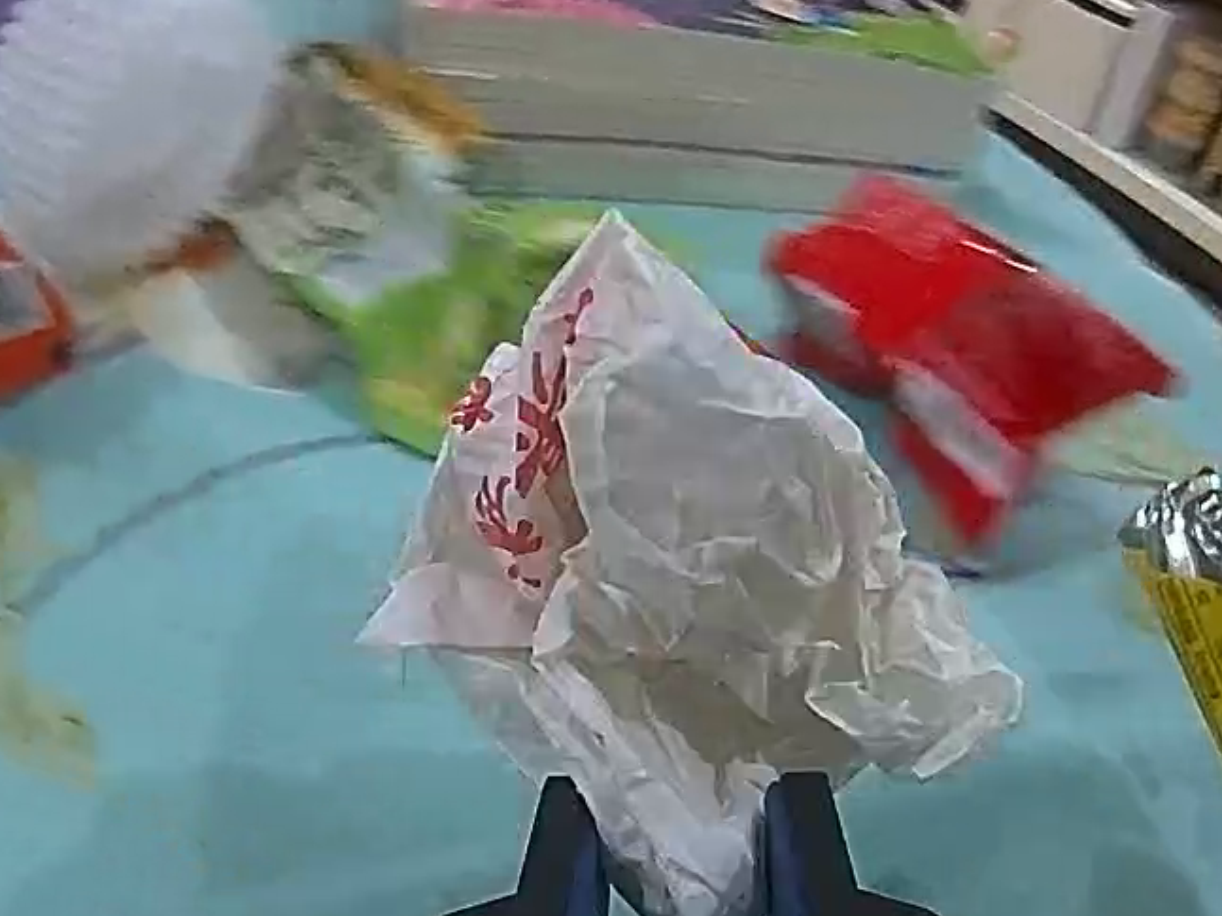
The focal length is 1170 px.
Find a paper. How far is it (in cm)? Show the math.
Pixel: (652, 563)
Edges: (465, 391), (849, 773)
Apparent size = √((849 − 465)² + (773 − 391)²) = 542 px
Physical size ≈ 5.5 cm
Distance = focal length × physical size / apparent size = 1170 × 5.5 / 542 = 11.9 cm
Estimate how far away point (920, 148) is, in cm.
29.2
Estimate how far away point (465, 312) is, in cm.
20.1
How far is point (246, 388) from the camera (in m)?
0.206
